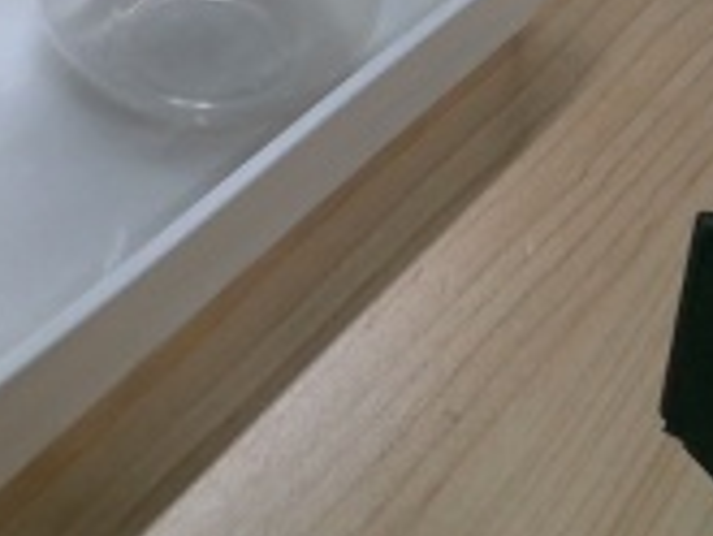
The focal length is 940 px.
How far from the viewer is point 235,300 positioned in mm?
199

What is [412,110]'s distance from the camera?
0.708 ft

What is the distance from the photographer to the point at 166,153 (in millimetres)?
218

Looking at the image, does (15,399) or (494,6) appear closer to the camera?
(15,399)

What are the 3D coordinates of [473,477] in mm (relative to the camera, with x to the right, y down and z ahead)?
(20, 39, 187)

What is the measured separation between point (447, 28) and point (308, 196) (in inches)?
1.67

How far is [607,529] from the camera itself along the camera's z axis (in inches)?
7.32

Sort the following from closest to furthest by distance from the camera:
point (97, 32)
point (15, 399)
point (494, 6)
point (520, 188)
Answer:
point (15, 399)
point (97, 32)
point (494, 6)
point (520, 188)

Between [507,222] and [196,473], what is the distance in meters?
0.09

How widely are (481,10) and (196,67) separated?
0.199 feet

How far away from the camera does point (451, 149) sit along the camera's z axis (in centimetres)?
23.5

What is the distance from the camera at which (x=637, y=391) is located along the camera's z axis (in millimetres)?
204

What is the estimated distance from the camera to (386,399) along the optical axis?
0.632 feet

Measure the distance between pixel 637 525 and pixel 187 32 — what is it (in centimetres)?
12.4

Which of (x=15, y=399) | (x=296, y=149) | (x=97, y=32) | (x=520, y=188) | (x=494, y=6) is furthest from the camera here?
(x=520, y=188)

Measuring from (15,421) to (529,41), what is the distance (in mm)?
180

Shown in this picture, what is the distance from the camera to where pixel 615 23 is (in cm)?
27.4

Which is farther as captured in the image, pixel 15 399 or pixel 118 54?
pixel 118 54

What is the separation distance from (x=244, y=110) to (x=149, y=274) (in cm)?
7.3

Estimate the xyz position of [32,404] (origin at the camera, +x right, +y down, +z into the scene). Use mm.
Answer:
(-49, 21, 139)

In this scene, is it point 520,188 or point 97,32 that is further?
point 520,188

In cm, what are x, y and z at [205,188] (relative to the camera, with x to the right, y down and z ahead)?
(-3.5, -1.8, 21.4)

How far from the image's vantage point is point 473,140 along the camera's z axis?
0.781 ft
